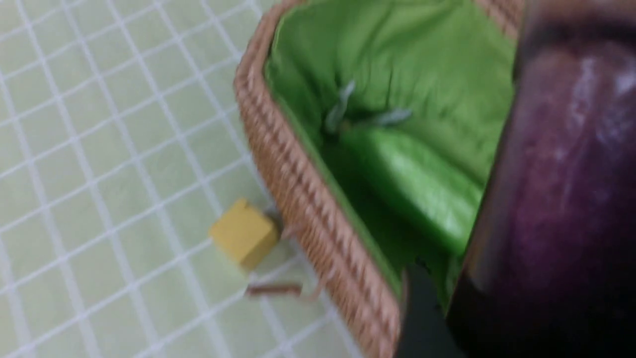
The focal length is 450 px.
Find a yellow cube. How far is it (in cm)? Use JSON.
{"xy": [244, 232], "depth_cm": 31.9}
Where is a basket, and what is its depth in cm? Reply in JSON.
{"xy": [363, 296], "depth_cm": 22.2}
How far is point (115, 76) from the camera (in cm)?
43.1
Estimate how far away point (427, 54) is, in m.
0.30
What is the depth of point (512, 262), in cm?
8.2
